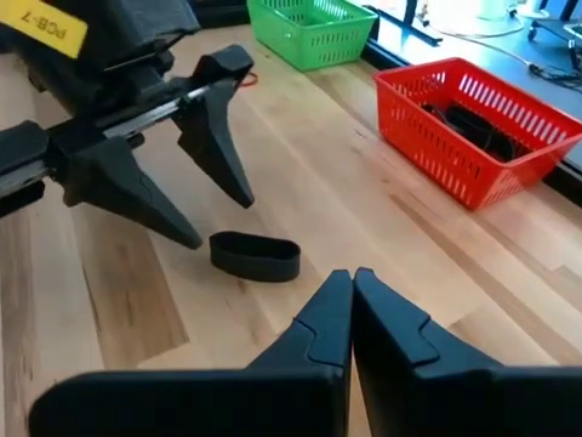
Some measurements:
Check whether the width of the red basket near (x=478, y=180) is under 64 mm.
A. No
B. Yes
A

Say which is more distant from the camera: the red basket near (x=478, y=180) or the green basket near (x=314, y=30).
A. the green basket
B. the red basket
A

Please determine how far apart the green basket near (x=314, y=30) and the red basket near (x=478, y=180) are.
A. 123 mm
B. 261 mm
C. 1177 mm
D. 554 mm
B

